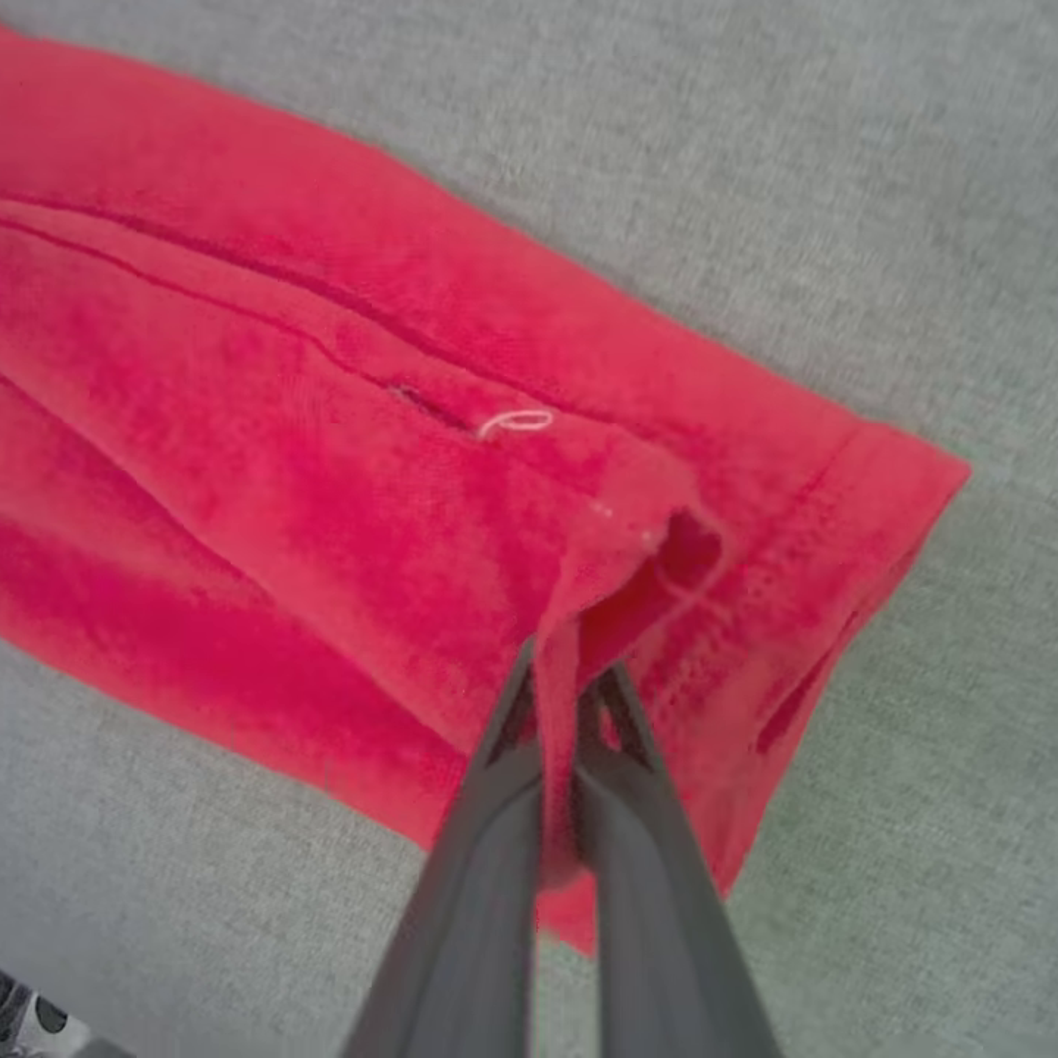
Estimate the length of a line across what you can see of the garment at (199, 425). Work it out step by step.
Physical size ≈ 13.0 cm
Endpoints: (68, 672), (351, 141)
Size in pixels = √((351 − 68)² + (672 − 141)²) = 602 px
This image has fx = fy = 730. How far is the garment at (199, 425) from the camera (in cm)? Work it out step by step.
Depth = focal length × physical size ÷ size in pixels = 730 × 13.0 ÷ 602 = 15.8 cm
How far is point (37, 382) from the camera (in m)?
0.151
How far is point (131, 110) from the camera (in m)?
0.149
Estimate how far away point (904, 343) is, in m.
0.133
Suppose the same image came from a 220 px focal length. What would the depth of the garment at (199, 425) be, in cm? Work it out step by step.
Depth = focal length × physical size ÷ size in pixels = 220 × 13.0 ÷ 602 = 4.8 cm
